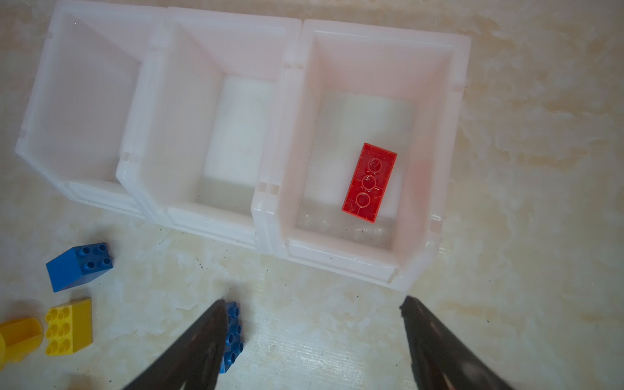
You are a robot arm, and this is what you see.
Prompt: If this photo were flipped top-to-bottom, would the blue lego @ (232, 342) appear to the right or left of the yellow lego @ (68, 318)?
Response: Right.

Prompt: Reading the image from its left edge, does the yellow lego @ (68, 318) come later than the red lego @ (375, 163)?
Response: No.

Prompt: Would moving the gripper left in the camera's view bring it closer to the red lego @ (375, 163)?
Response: No.

